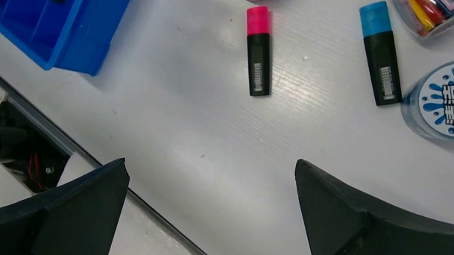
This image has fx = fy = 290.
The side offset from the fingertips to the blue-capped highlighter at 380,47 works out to 0.165 meters to the right.
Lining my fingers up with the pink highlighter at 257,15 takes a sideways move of 0.046 meters to the right.
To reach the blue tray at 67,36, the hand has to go left.
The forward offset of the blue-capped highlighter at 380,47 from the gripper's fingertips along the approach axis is 0.172 meters.
